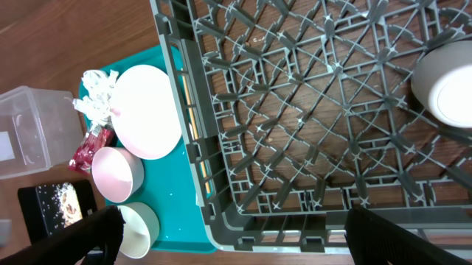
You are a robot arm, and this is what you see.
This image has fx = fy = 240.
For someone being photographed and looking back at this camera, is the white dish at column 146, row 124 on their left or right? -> right
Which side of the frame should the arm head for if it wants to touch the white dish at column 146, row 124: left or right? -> left
